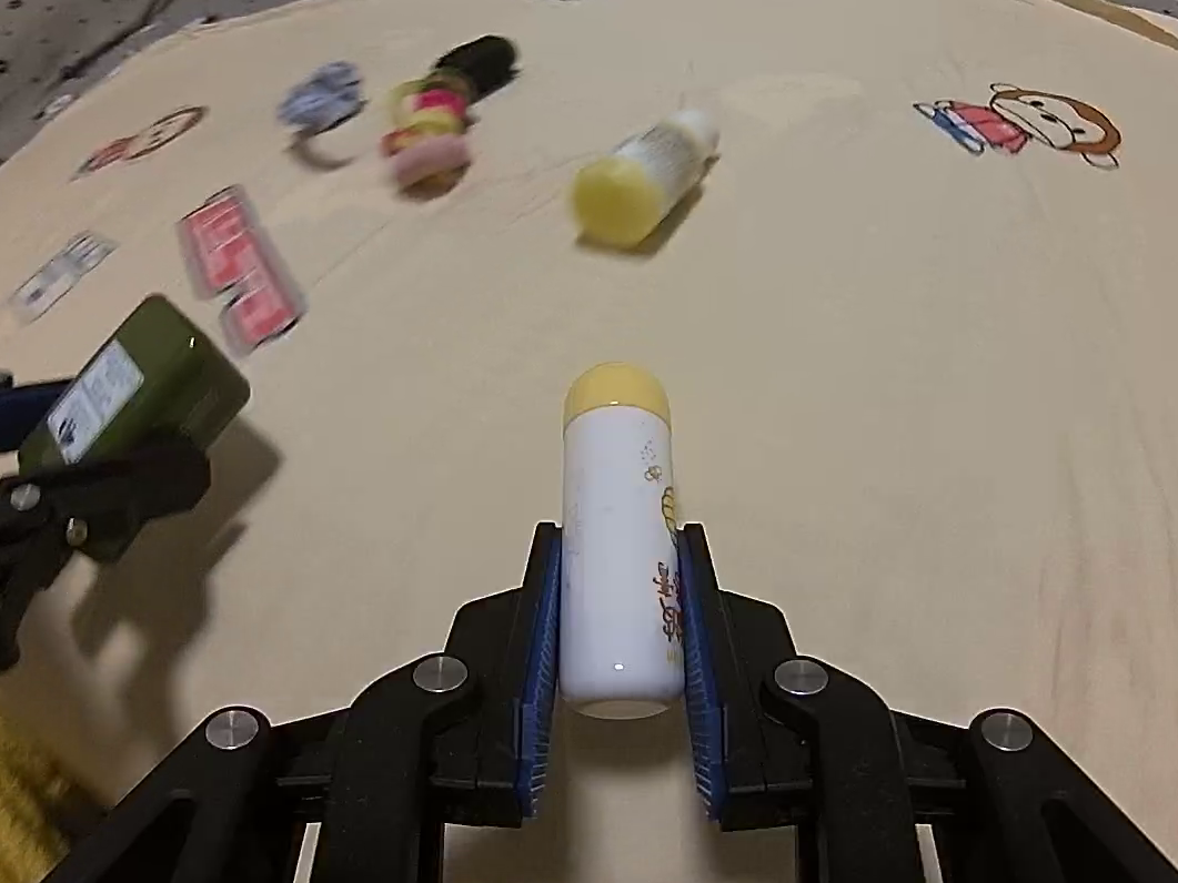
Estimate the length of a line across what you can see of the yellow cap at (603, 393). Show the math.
Physical span ≈ 1.9 cm
Edge pixels: (567, 394), (664, 392)
Apparent span = √((664 − 567)² + (394 − 392)²) = 97 px
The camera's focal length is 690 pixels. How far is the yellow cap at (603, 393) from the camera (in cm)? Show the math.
Depth = focal length × physical span ÷ apparent span = 690 × 1.9 ÷ 97 = 13.5 cm
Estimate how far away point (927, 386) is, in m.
0.173
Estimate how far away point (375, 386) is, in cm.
19.4
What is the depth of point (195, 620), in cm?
14.5
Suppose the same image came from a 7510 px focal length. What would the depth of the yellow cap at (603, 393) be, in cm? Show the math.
Depth = focal length × physical span ÷ apparent span = 7510 × 1.9 ÷ 97 = 147.1 cm
